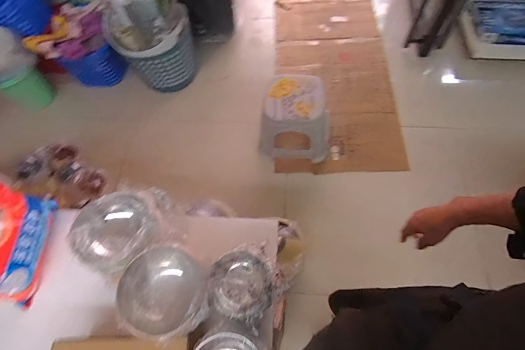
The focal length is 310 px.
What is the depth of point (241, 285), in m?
0.590
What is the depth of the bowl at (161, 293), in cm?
61.8
